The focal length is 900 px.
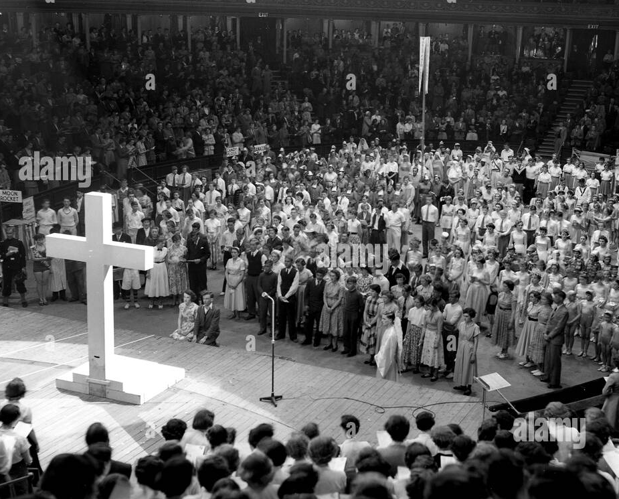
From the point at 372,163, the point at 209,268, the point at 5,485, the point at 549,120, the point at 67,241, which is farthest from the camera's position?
the point at 549,120

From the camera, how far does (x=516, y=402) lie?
12097mm

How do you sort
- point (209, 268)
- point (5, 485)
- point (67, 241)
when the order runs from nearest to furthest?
point (5, 485)
point (67, 241)
point (209, 268)

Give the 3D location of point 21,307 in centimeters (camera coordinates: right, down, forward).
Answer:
(-529, 108, 1671)

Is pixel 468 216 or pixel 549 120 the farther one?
pixel 549 120

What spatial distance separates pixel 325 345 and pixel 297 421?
471 centimetres

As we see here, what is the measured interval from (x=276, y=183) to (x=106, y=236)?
11.7 meters

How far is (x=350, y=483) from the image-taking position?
6357mm

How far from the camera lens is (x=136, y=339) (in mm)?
13420

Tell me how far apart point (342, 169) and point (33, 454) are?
57.5 feet

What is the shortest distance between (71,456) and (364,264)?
40.0 ft

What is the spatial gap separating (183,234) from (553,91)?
19.4 metres

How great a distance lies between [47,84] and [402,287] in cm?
1516

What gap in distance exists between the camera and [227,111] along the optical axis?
2877 cm

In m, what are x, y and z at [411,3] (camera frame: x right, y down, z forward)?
(3.75, -8.99, 32.99)

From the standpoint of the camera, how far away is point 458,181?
25059mm

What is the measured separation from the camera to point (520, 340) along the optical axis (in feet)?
48.7

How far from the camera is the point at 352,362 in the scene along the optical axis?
1478 centimetres

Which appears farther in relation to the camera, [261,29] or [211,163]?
[261,29]

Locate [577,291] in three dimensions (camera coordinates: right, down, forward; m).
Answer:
(4.64, 0.73, 15.26)

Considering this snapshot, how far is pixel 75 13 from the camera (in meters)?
31.4

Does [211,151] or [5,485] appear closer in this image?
[5,485]

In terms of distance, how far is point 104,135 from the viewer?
2433 centimetres
